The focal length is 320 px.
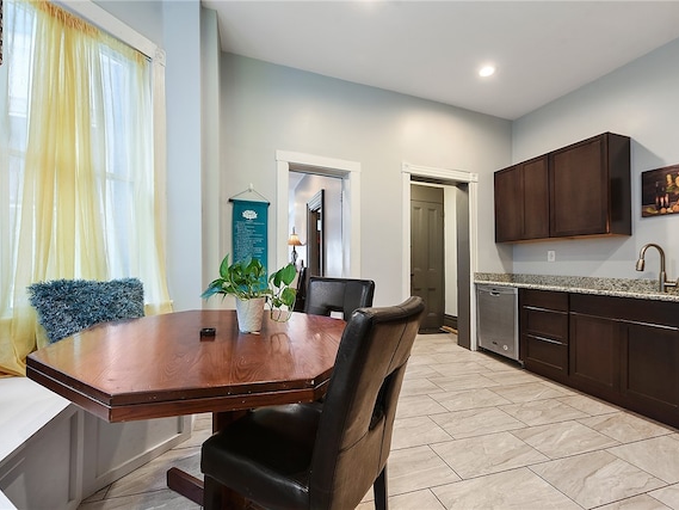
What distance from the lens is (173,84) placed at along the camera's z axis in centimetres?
243

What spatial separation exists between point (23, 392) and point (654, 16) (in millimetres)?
4791

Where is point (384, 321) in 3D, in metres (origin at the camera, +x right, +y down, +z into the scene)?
(0.11, 0.16, 0.77)

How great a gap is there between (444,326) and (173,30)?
5228 mm

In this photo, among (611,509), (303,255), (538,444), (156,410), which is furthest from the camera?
(303,255)

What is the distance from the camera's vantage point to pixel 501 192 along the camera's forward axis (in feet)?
14.0

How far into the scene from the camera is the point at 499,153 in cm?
446

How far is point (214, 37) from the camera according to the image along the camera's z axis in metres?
2.65

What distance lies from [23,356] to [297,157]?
8.51 feet

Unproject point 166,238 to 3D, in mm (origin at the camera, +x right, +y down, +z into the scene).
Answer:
(-1277, -122, 2390)

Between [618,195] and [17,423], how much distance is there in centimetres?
444

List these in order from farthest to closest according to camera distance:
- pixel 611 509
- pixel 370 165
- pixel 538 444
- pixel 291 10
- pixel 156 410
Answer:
pixel 370 165
pixel 291 10
pixel 538 444
pixel 611 509
pixel 156 410

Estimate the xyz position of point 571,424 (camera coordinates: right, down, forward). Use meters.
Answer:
(1.63, 1.20, 2.27)

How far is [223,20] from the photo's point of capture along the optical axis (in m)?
2.75

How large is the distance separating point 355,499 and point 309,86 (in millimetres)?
3595

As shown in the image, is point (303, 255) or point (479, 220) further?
point (303, 255)

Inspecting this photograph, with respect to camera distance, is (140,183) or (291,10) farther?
(291,10)

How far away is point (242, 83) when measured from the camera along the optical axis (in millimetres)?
3196

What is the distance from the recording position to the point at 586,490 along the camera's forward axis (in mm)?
1591

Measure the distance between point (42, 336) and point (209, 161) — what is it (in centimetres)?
166

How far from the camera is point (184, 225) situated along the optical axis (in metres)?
2.44

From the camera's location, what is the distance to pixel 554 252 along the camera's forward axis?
12.6 feet
